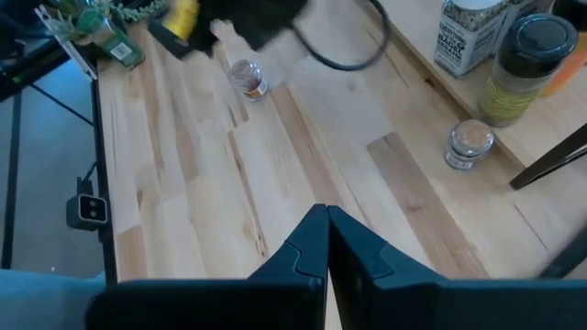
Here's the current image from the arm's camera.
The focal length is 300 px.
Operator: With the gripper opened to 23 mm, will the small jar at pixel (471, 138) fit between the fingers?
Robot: No.
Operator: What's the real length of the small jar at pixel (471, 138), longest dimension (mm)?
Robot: 59
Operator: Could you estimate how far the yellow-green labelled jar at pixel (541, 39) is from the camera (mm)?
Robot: 214
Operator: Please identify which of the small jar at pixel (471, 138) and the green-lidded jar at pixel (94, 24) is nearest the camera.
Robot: small jar
